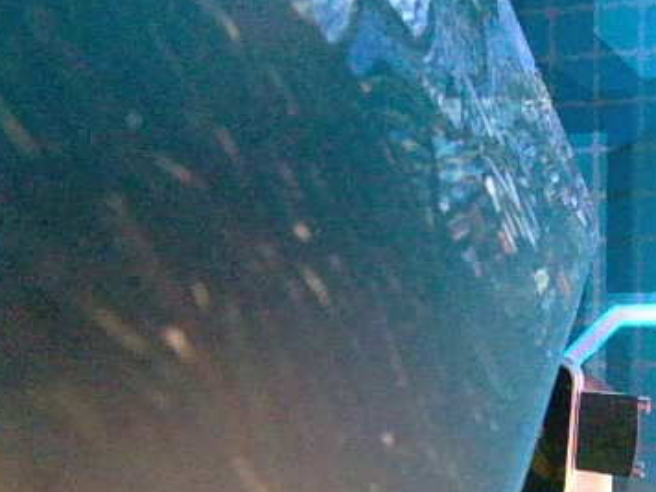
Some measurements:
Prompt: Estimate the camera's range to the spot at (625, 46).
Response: Roughly 593 millimetres.

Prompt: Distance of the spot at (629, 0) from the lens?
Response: Roughly 591 millimetres.

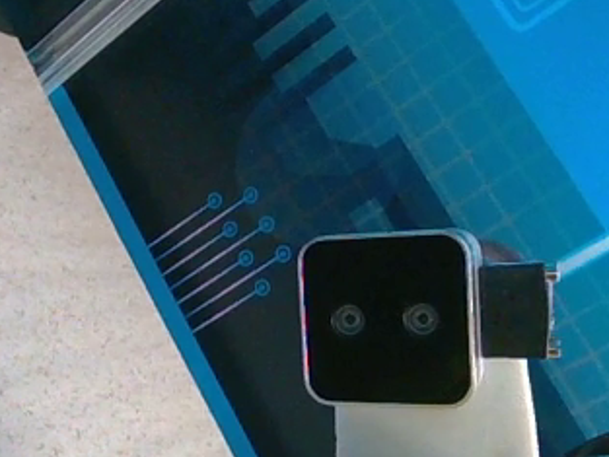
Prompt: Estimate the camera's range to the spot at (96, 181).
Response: Roughly 845 millimetres.

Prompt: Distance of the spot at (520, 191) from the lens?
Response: Roughly 721 millimetres.

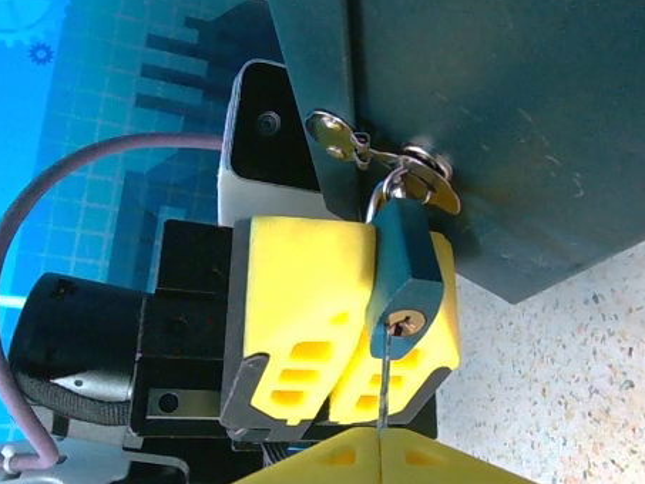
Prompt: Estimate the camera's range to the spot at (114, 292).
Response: Roughly 251 millimetres.

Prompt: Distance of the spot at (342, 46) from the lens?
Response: Roughly 85 millimetres.

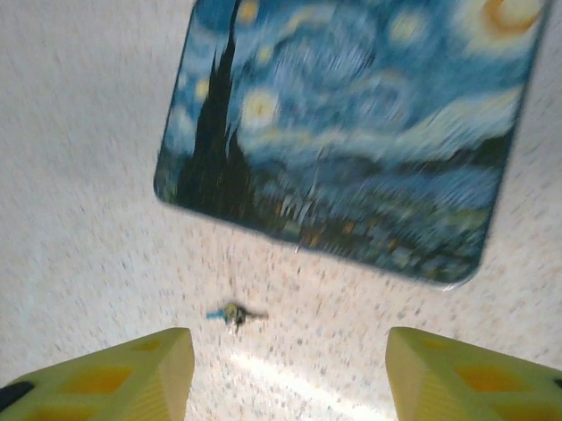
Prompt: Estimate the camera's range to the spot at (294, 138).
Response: Roughly 169 millimetres.

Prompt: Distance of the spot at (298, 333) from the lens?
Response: Roughly 240 millimetres.

